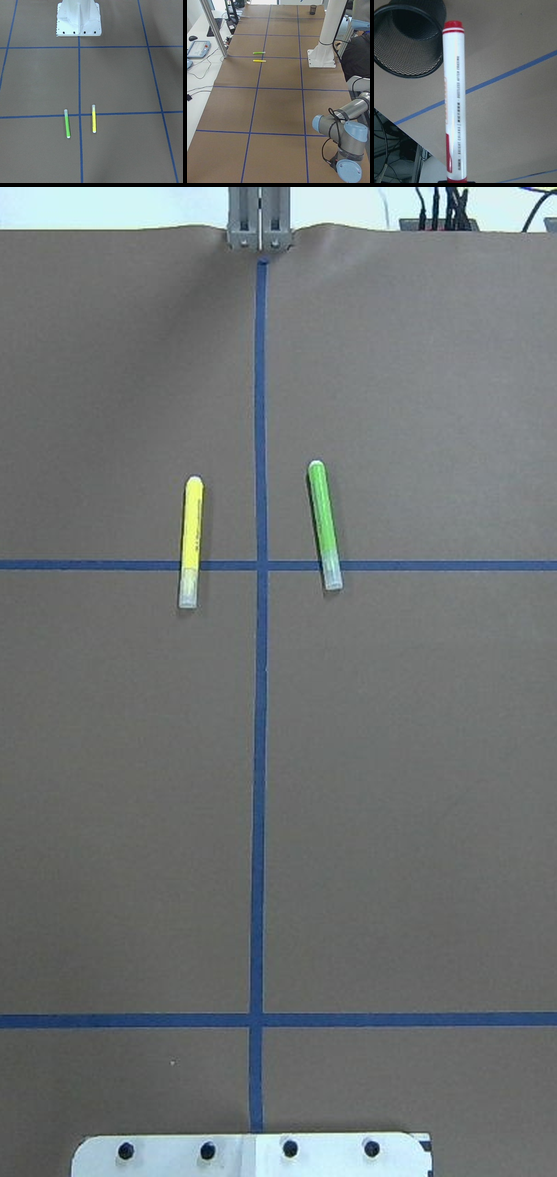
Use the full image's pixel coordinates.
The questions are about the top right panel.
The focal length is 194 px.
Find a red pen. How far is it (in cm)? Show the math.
Location: (455, 99)
Edges: (445, 104), (465, 104)
Size in pixels = 465 - 445 = 20 px
True size ≈ 1.3 cm
Distance from the camera = focal length × true size / size in pixels = 194 × 1.3 / 20 = 12.6 cm
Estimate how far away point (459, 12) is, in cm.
28.8
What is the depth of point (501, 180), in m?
0.63
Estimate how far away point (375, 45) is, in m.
0.23
